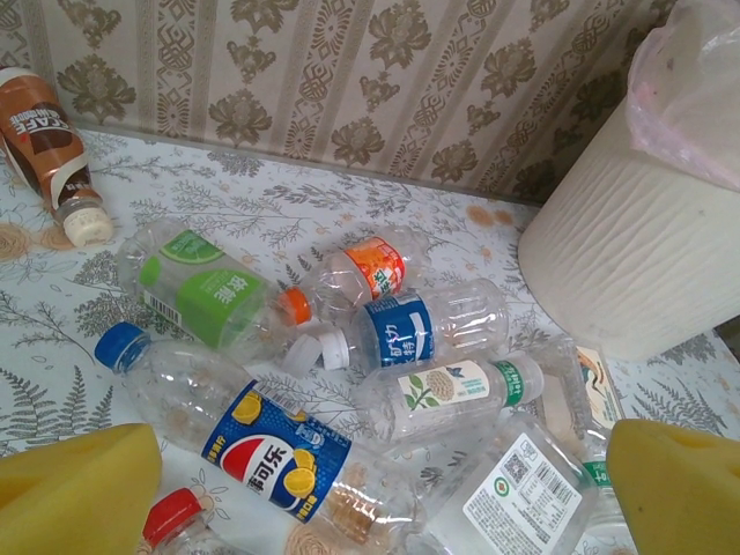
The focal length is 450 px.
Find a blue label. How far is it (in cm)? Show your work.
Location: (283, 456)
Edge pixels: (223, 416), (331, 484)
Apparent size = sqrt((331 - 223)^2 + (484 - 416)^2) = 128 px
Actual size ≈ 7.5 cm
Depth = focal length * actual size / apparent size = 450 * 7.5 / 128 = 26.4 cm
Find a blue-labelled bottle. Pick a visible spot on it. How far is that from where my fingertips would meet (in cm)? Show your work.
Where the fingertips would meet: pixel (382, 443), depth ≈ 9.4 cm
Blue-labelled bottle: pixel (199, 399), depth ≈ 27.1 cm
Ahead = object depth - fingertip depth = 27.1 - 9.4 = 17.7 cm
Right of the fingertips ≈ -10.7 cm
Down from the fingertips ≈ 3.9 cm
Distance = sqrt(ahead^2 + right^2 + down^2) = sqrt(17.7^2 + (-10.7)^2 + 3.9^2) = 21.0 cm
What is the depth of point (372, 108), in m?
0.527
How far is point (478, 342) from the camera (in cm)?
37.8
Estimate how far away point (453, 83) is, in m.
0.521
